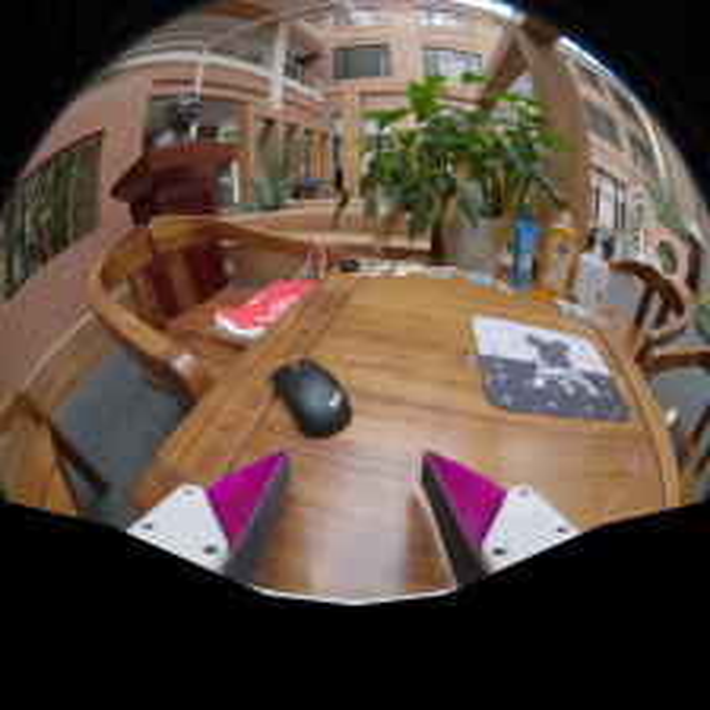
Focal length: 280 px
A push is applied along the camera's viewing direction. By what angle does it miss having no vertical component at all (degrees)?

37

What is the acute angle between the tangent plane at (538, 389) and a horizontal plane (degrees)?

1

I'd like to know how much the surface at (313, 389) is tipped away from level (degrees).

8

